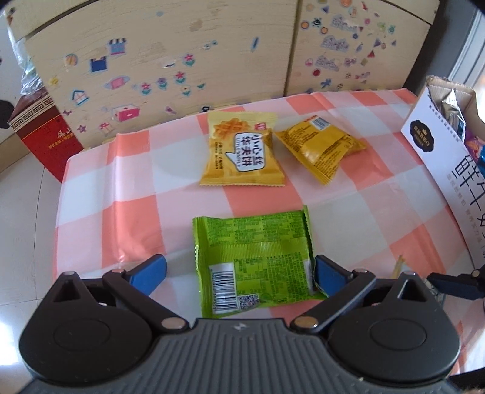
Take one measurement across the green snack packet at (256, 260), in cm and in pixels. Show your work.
Real span ≈ 6.2 cm
Opposite edges: (251, 216), (263, 306)
Apparent span = √((263 - 251)² + (306 - 216)²) = 91 px
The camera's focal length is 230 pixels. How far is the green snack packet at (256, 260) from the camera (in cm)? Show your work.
Depth = focal length · real span / apparent span = 230 · 6.2 / 91 = 15.7 cm
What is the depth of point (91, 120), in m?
0.197
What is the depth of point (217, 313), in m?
0.129
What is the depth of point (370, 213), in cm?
16.8
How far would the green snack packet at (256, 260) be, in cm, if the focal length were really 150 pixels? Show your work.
Depth = focal length · real span / apparent span = 150 · 6.2 / 91 = 10.2 cm
